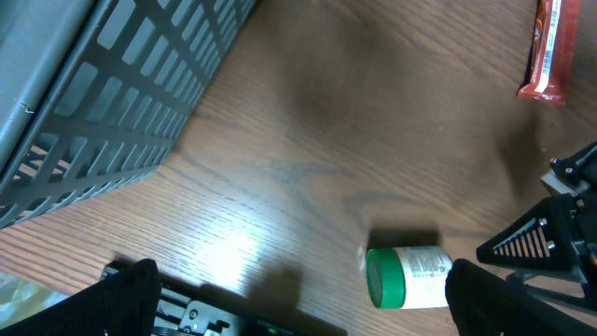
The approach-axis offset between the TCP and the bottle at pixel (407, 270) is 166 mm.
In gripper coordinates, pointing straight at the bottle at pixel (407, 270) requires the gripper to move down.
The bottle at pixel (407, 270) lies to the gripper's right.
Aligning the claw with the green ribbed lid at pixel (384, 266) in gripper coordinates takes 90 mm to the right and 164 mm down.
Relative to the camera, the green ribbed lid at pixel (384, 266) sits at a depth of 322 mm.
